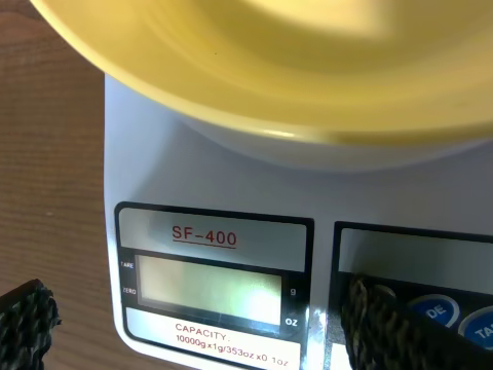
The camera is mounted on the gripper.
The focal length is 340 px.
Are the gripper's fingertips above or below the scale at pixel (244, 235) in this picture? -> Below
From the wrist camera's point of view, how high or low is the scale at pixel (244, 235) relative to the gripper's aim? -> 0.5 inches up
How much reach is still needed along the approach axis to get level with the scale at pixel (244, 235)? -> About 0.6 inches
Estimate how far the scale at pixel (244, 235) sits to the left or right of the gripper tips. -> 0.6 inches to the right
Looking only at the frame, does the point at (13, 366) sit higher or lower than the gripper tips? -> Lower
